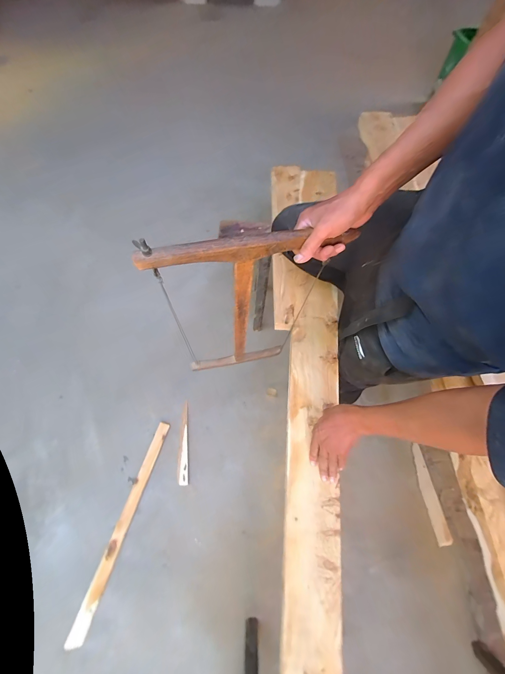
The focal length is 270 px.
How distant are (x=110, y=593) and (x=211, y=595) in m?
0.376

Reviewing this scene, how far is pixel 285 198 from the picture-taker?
0.992m

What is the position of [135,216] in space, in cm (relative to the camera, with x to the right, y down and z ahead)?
(-90.7, -93.2, 205.7)

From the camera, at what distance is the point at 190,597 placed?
100.7cm

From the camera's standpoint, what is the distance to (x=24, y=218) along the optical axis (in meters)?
1.730

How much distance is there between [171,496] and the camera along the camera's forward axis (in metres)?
1.115

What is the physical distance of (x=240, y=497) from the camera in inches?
43.13

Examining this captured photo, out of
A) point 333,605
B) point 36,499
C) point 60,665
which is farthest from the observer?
point 36,499

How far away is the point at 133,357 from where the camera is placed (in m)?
1.408

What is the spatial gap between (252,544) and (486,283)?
3.892 ft

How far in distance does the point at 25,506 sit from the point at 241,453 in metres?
0.911

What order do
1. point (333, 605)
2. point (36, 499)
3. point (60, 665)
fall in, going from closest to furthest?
point (333, 605), point (60, 665), point (36, 499)

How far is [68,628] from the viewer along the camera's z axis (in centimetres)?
94.3

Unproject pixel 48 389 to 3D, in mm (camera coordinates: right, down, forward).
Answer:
(-960, 248, 1248)

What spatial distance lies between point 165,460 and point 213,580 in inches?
18.87

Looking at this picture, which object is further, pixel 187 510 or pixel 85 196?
pixel 85 196

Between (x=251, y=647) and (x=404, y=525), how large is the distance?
2.289ft

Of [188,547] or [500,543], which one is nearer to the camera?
[500,543]

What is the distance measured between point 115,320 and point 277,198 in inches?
43.08

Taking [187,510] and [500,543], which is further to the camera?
[187,510]

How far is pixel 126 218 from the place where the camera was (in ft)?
6.596

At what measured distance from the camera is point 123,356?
1.406 metres

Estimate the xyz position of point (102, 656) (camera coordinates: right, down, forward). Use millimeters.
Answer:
(-526, 1119, 928)
